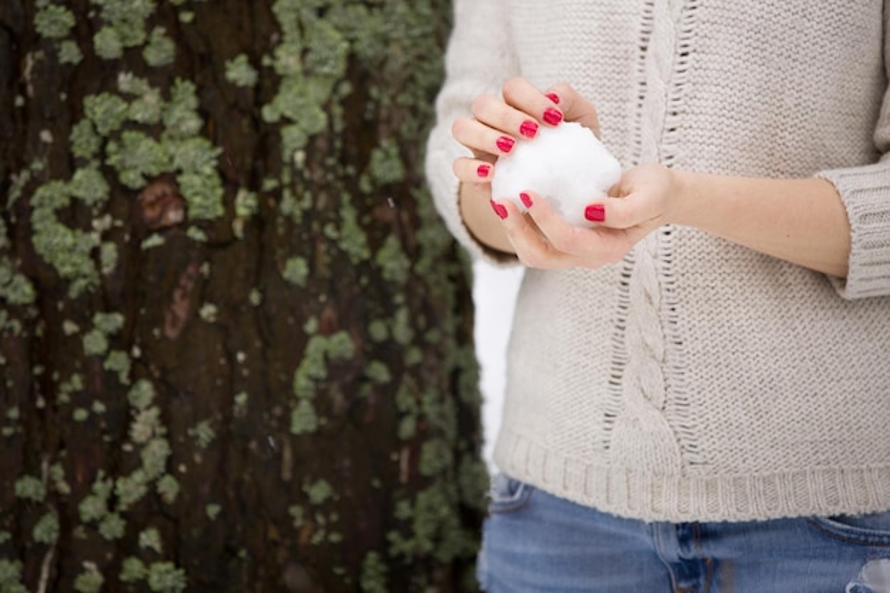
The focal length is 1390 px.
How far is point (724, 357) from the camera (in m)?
1.04
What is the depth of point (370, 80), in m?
1.27
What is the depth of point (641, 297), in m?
1.06
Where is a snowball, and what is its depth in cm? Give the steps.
Pixel: (559, 171)
Endpoints: (495, 174), (620, 167)
Apparent span = sqrt((620 - 495)^2 + (174 - 167)^2) = 125 px
True span: about 8.5 cm
Depth = focal length * true span / apparent span = 1390 * 8.5 / 125 = 94.5 cm
